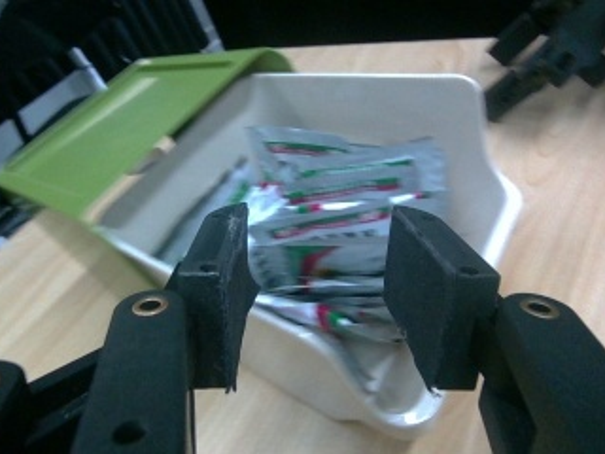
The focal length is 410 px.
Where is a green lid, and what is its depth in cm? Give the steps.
Position in the image: (137, 118)
Opposite edges: (25, 196), (233, 51)
Apparent size = sqrt((233 - 25)^2 + (196 - 51)^2) = 254 px
Real size ≈ 14.4 cm
Distance = focal length * real size / apparent size = 410 * 14.4 / 254 = 23.2 cm
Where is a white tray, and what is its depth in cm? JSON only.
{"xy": [486, 203], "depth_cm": 21.0}
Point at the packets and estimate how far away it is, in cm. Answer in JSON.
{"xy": [335, 203], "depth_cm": 20.4}
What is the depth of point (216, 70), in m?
0.247
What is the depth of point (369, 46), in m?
0.479
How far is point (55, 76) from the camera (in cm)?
170.5
